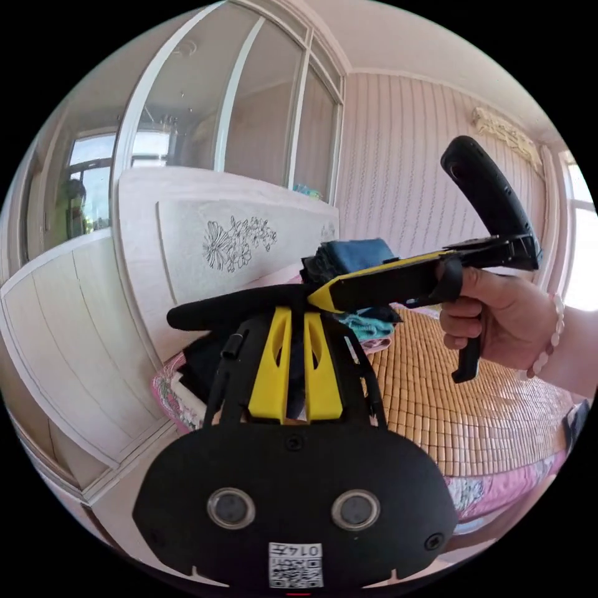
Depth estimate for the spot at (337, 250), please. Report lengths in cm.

I'd say 62.9 centimetres.

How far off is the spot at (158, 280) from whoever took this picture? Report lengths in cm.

The spot at (158, 280) sits about 50.0 centimetres away.

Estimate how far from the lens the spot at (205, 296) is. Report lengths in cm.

Around 69.7 centimetres.

